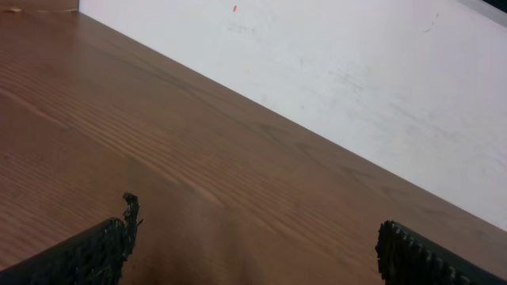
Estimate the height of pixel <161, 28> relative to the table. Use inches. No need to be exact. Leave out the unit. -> 2
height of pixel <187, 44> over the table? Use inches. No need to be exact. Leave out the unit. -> 2
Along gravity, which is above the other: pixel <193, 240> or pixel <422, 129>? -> pixel <422, 129>
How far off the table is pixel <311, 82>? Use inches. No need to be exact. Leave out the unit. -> 4
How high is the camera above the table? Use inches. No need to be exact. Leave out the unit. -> 9
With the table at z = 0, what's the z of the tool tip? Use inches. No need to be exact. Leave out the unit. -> 6
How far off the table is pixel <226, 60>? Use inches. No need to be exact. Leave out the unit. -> 2
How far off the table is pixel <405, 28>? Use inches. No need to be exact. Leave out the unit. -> 11
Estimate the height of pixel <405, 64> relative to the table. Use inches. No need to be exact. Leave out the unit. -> 9
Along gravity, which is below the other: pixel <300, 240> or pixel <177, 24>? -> pixel <300, 240>
